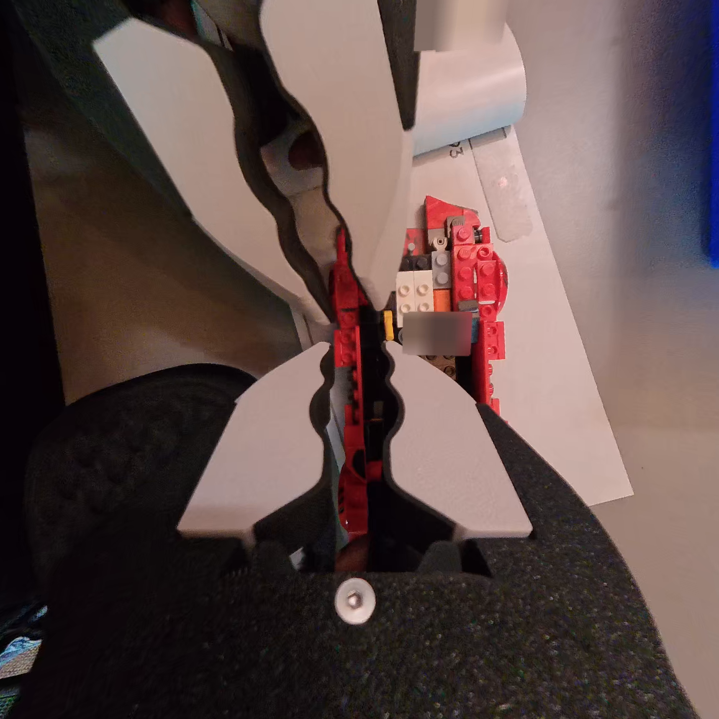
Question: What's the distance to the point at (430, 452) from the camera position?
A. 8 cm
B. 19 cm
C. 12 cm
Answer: A

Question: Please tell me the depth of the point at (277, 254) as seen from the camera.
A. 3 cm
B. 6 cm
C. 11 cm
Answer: C

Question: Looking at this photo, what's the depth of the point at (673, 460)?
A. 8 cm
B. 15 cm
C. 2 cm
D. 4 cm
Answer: B

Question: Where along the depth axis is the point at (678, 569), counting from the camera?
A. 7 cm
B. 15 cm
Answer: B

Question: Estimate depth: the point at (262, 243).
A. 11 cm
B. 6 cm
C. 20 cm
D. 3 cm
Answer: A

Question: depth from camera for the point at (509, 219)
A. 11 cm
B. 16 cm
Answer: B

